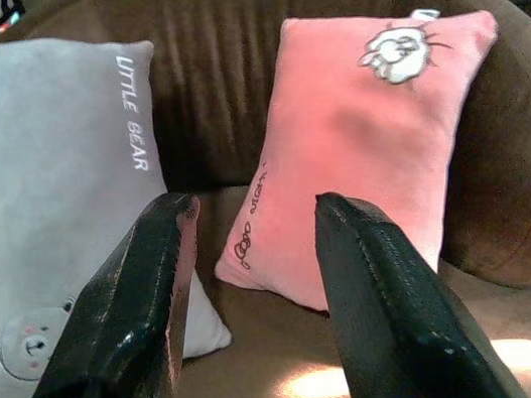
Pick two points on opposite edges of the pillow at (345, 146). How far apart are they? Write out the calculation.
Physical size ≈ 21.9 cm
Edge pixels: (267, 126), (446, 172)
Apparent size = sqrt((446 - 267)^2 + (172 - 126)^2) = 185 px
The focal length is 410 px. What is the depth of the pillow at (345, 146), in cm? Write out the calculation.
Distance from the camera = focal length * physical size / apparent size = 410 * 21.9 / 185 = 48.5 cm
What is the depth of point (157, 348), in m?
0.058
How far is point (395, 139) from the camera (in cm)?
45.3
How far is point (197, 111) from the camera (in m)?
0.650
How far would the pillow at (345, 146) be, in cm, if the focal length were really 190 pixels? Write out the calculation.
Distance from the camera = focal length * physical size / apparent size = 190 * 21.9 / 185 = 22.5 cm
